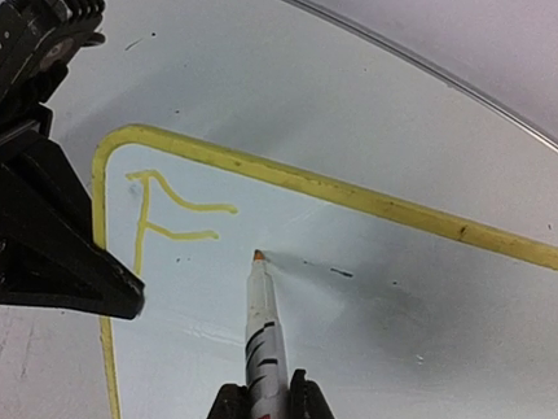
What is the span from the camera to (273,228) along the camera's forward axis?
14.5cm

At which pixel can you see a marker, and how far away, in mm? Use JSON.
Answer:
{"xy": [263, 314], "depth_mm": 119}

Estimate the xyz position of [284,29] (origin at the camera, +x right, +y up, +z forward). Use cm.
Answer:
(0.7, 21.9, 51.5)

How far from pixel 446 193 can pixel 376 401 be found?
265 millimetres

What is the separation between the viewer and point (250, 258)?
0.502 feet

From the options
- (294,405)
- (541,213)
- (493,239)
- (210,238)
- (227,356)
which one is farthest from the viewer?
(541,213)

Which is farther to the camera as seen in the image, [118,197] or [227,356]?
[227,356]

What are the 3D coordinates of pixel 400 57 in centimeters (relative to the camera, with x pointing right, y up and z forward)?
(14.6, 17.8, 49.6)

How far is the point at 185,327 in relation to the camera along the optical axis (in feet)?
0.590

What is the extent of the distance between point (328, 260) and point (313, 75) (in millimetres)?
363

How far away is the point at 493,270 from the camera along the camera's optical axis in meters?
0.128

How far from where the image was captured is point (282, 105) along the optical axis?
1.451 feet

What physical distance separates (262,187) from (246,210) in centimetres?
1.1

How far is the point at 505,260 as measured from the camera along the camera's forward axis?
0.126 metres

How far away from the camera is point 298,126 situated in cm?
42.8

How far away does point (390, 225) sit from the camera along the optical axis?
5.20 inches

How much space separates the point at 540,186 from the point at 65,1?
43.5 cm

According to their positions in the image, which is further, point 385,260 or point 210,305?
point 210,305
